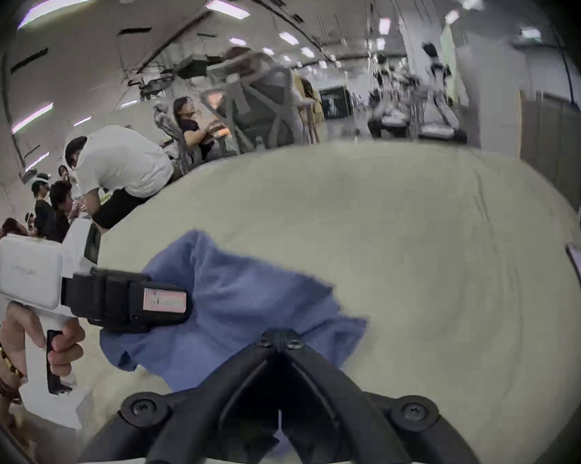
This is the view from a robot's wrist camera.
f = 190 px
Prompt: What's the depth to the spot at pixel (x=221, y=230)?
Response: 377 millimetres.

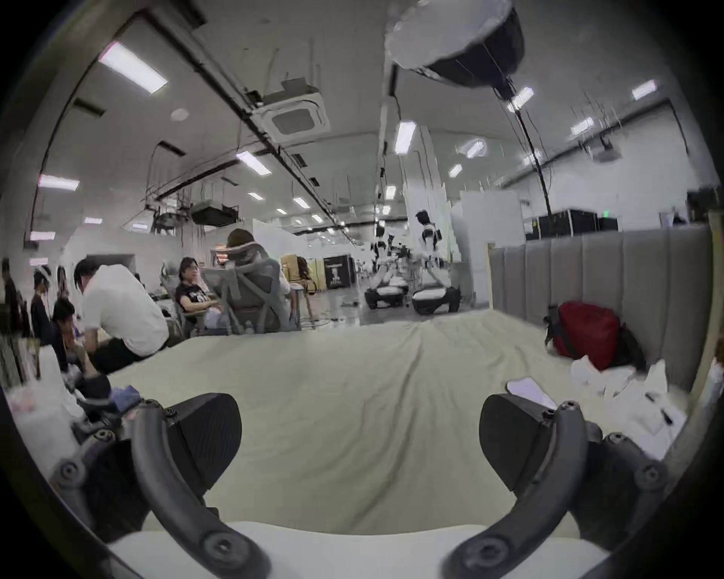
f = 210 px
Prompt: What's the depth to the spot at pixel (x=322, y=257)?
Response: 7790 millimetres.

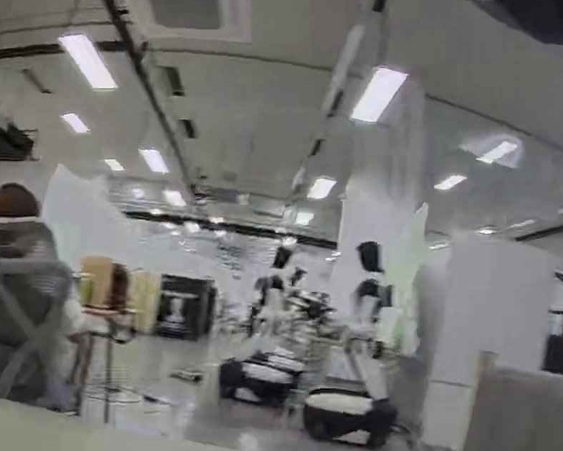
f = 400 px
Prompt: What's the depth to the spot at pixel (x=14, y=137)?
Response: 6055 millimetres.

